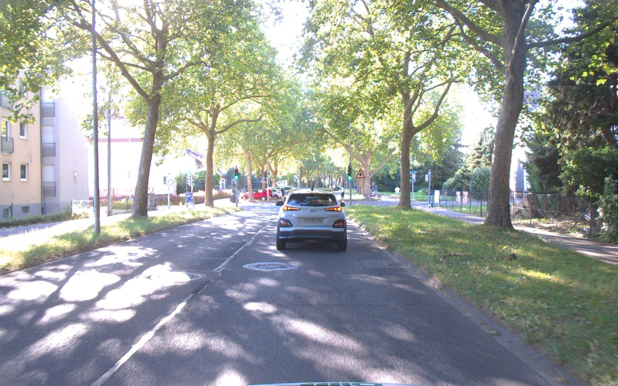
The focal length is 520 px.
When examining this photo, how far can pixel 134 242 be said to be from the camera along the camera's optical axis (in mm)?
15136

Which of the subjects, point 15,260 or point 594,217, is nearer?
point 15,260

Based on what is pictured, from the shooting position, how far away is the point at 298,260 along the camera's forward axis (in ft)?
37.4

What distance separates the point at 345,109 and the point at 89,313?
29135mm

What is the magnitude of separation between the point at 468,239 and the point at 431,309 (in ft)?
24.0

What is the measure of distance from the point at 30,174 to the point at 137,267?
3016cm

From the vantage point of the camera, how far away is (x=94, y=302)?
7.26m

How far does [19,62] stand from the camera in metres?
15.6

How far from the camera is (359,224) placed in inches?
860

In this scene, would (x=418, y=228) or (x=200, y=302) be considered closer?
(x=200, y=302)

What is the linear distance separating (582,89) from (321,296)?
64.6ft

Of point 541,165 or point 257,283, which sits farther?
point 541,165

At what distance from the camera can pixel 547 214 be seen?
29.6 m

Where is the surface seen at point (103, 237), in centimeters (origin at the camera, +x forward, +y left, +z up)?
(1478, 600, -130)

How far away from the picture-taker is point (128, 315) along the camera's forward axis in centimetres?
652

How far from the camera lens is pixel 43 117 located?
37304 mm

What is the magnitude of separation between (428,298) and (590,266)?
13.7ft

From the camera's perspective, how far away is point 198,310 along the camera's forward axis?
6744 millimetres

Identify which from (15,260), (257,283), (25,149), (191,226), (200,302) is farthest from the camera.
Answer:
(25,149)

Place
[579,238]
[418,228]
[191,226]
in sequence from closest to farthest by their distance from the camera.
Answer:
[418,228]
[579,238]
[191,226]

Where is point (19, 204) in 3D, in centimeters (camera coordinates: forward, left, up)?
(3450, 1952, -90)

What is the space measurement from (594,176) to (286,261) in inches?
573

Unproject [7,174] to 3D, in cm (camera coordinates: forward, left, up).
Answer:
(3357, 1980, 97)
